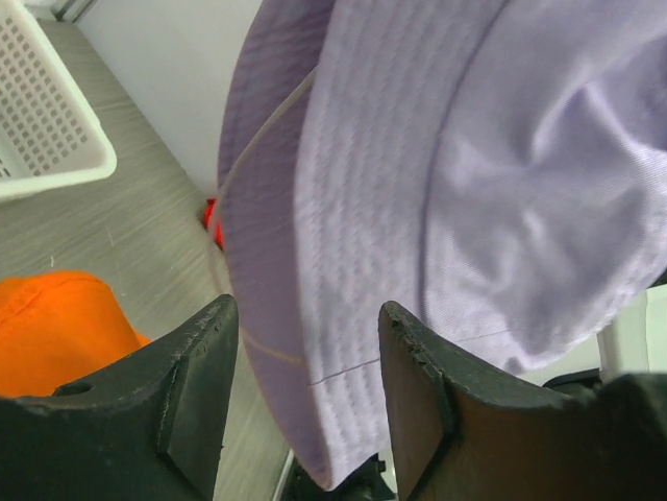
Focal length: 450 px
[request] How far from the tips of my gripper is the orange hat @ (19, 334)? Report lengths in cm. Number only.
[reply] 10.8
